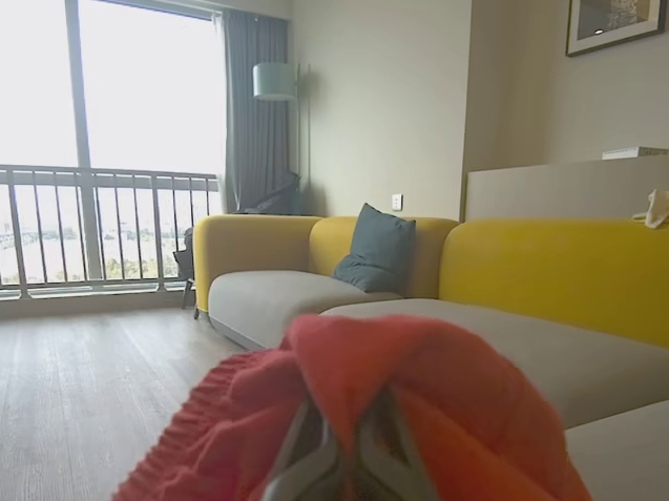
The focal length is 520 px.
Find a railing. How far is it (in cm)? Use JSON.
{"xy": [18, 228], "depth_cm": 299.7}
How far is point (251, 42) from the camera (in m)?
3.486
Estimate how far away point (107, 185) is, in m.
3.246
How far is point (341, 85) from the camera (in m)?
3.126
